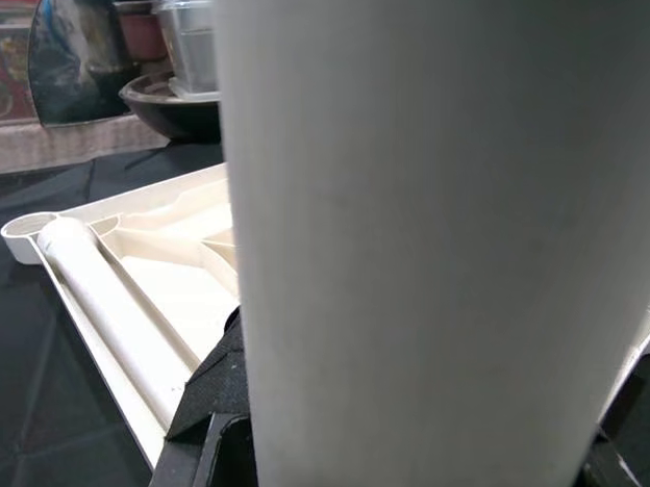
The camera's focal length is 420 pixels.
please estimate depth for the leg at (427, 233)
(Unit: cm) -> 4.4 cm from the camera.
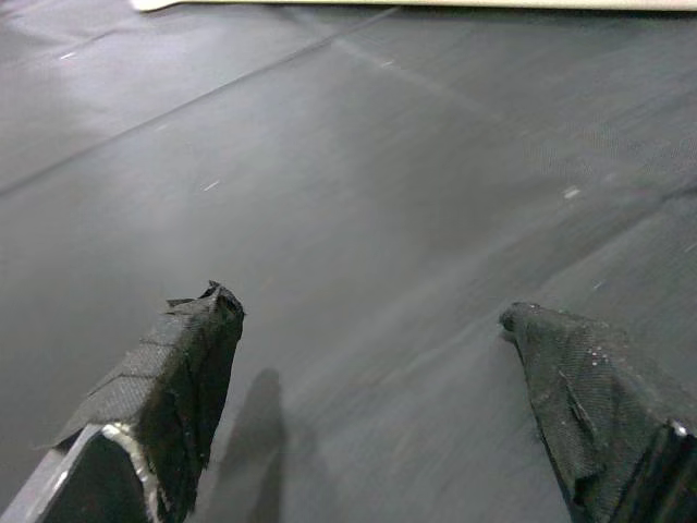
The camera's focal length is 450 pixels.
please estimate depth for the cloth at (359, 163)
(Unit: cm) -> 18.5 cm from the camera.
